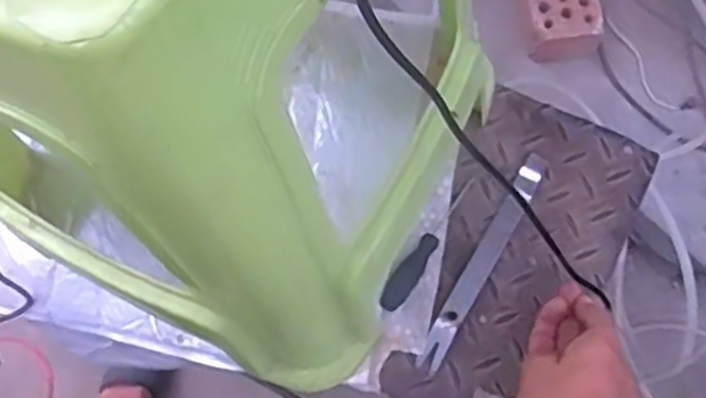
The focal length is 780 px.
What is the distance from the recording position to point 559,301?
618 mm

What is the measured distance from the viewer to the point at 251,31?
323mm

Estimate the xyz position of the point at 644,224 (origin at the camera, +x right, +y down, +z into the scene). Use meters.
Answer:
(0.435, 0.038, 1.145)

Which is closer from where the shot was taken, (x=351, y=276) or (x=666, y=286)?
(x=351, y=276)

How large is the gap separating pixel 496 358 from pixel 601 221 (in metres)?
0.158

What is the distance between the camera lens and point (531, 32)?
1.153 metres

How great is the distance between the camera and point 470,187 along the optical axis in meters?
0.723

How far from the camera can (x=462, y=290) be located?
27.10 inches

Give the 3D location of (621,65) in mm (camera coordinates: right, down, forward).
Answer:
(434, -215, 1235)

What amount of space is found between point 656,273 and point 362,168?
2.639 ft

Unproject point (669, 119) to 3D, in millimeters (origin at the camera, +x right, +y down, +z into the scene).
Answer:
(495, -125, 1193)

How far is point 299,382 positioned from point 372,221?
18.8cm

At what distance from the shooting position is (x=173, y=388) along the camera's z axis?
53.40 inches

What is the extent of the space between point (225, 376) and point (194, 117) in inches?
42.41

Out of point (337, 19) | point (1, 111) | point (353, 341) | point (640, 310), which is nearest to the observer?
point (1, 111)

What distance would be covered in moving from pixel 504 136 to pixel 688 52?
594 mm

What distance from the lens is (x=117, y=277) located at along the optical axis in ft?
1.868

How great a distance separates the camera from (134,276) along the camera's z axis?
0.567m

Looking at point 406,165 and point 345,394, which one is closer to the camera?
point 406,165

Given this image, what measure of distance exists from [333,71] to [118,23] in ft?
1.646

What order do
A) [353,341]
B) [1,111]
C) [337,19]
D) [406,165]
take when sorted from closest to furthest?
[1,111]
[406,165]
[353,341]
[337,19]

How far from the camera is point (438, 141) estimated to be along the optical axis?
56.8 cm

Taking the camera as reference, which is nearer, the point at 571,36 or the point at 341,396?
the point at 571,36
